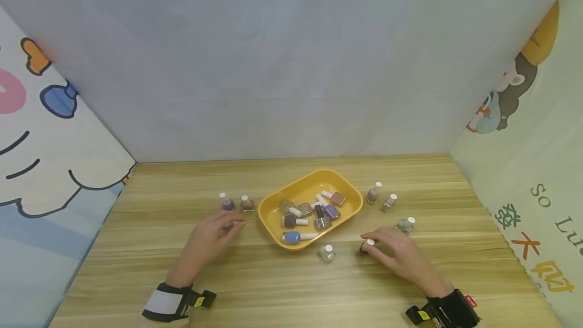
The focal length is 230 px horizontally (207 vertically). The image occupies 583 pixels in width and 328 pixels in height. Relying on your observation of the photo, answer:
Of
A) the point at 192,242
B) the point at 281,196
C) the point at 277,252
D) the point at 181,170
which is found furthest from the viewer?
the point at 181,170

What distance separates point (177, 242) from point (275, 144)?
0.378 meters

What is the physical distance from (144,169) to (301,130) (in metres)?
0.502

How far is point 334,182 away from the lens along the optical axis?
641 mm

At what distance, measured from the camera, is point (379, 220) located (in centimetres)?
59.9

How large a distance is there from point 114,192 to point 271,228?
0.469 m

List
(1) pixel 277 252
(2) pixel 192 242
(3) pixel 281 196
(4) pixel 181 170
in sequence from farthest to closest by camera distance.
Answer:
(4) pixel 181 170 → (3) pixel 281 196 → (1) pixel 277 252 → (2) pixel 192 242

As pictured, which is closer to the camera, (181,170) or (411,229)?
(411,229)

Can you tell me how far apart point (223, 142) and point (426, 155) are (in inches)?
25.00

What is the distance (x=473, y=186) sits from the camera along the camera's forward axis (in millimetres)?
650

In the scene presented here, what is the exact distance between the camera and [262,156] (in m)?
0.731

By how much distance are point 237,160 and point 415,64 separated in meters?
0.559

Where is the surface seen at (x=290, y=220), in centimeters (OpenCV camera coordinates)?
(-1.3, 15.5, 58.2)

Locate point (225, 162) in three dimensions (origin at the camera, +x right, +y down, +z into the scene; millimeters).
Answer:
(-223, -10, 734)

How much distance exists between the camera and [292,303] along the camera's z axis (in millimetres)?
481

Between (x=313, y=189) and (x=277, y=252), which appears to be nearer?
(x=277, y=252)

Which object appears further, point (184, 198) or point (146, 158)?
point (146, 158)

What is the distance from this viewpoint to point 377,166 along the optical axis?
0.715 metres

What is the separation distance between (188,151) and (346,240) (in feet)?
1.726

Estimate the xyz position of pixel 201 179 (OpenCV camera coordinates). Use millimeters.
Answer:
(-272, 48, 668)

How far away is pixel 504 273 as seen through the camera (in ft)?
1.670

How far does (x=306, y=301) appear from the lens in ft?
1.591

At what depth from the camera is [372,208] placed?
2.045ft
